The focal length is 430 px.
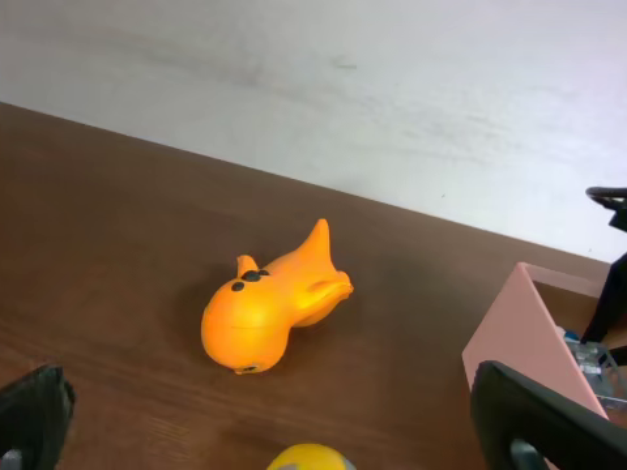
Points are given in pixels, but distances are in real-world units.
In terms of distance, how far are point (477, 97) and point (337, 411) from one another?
0.442 m

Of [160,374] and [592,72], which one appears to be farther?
[592,72]

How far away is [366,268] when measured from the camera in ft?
1.545

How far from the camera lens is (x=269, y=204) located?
543mm

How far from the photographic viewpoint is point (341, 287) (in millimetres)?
341

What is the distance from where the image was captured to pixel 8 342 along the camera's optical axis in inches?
10.72

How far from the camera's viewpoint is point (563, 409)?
0.074 m

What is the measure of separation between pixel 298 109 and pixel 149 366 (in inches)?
16.22

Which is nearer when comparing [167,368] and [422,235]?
[167,368]

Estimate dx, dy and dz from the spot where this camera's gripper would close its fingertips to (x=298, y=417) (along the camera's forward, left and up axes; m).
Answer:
(0.194, 0.001, -0.090)

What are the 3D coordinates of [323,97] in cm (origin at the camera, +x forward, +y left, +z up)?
(57.9, -1.2, 18.7)

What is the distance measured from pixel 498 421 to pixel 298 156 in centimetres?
55.5

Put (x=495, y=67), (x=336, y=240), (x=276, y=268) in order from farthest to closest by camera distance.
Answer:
(x=495, y=67), (x=336, y=240), (x=276, y=268)

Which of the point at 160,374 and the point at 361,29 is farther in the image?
the point at 361,29

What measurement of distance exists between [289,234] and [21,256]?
27.0 cm

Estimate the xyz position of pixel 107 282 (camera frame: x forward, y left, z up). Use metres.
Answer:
(0.349, 0.177, -0.041)

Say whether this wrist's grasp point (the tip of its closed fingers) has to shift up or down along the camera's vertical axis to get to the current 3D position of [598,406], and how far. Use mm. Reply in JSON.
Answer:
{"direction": "down", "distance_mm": 52}

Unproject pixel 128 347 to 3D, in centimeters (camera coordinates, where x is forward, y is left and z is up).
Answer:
(29.7, 13.5, -8.2)

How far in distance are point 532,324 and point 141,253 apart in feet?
1.076

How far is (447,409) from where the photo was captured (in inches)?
12.94

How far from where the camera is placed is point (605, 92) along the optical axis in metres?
0.546

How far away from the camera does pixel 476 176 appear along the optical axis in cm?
60.7

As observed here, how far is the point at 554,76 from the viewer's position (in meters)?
0.543

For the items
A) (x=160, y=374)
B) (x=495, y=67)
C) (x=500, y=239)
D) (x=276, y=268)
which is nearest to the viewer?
(x=160, y=374)

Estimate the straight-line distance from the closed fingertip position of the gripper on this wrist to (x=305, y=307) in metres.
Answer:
0.217

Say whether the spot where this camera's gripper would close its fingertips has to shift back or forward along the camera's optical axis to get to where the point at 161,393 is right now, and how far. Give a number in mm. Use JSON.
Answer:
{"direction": "forward", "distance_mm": 179}

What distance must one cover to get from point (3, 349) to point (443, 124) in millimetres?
542
